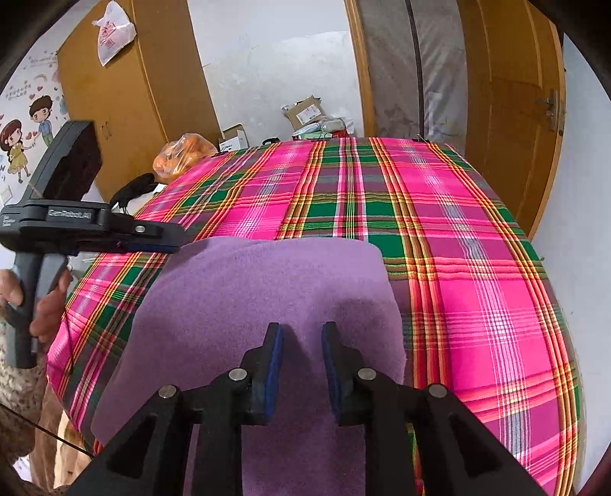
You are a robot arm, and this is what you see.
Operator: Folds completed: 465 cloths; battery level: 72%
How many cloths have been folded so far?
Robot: So far, 465 cloths have been folded.
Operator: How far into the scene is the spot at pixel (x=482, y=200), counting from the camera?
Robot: Its depth is about 27.3 centimetres.
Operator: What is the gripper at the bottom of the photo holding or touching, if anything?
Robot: It seems to be the purple cloth.
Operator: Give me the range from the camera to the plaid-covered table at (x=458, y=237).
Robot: About 22.7 centimetres from the camera.
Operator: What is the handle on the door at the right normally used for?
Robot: Opening and closing the door.
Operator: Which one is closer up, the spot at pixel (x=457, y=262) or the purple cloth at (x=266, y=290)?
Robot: The purple cloth at (x=266, y=290) is closest.
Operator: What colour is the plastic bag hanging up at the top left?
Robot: The hanging plastic bag is mostly white.
